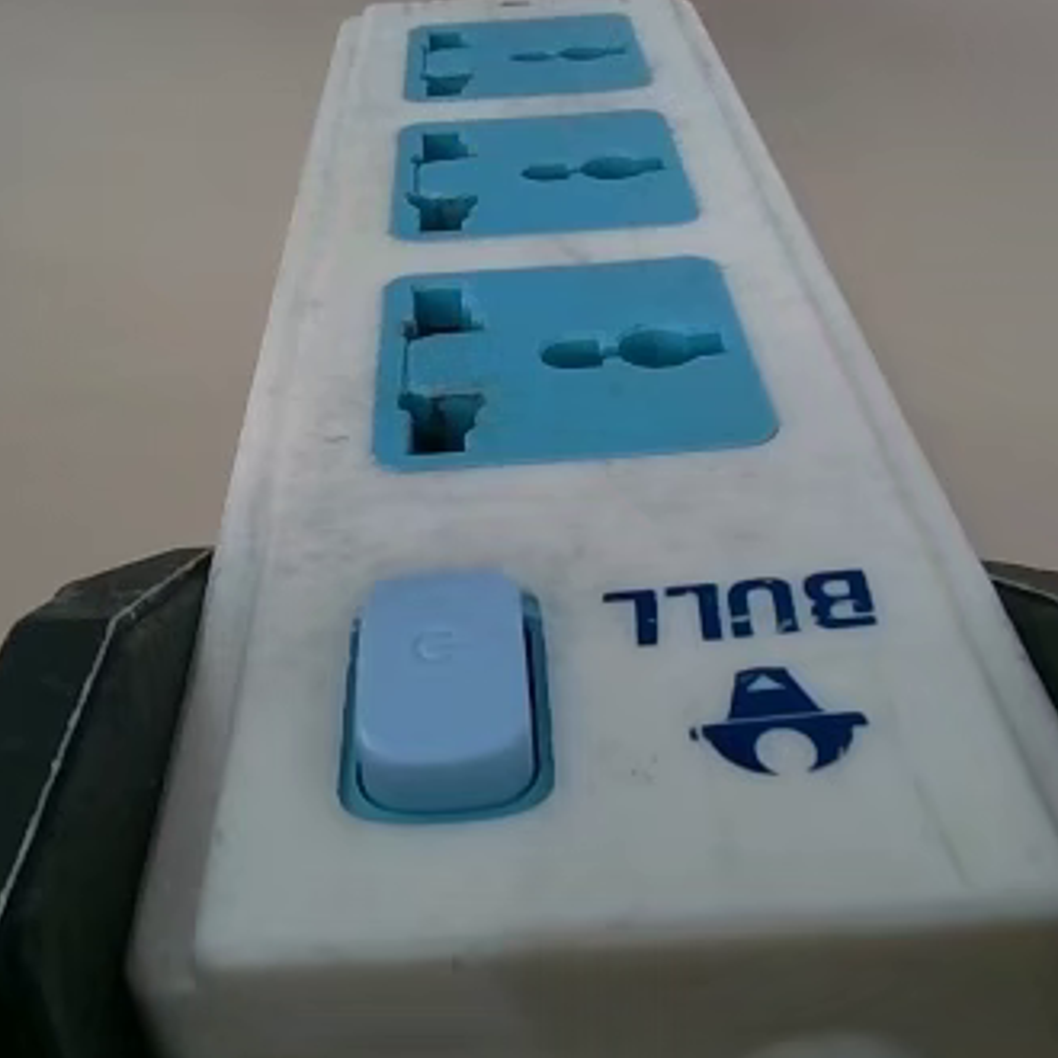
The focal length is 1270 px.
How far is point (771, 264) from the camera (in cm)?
12.2
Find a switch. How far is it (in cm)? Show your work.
Pixel: (444, 668)
Edge pixels: (354, 692), (530, 692)
Span in the image = 530 - 354 = 176 px
Actual span ≈ 1.0 cm
Distance = focal length * actual span / span in the image = 1270 * 1.0 / 176 = 7.2 cm
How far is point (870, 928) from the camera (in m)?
0.065
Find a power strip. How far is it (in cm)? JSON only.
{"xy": [620, 742], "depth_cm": 7.4}
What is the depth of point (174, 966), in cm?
6.4
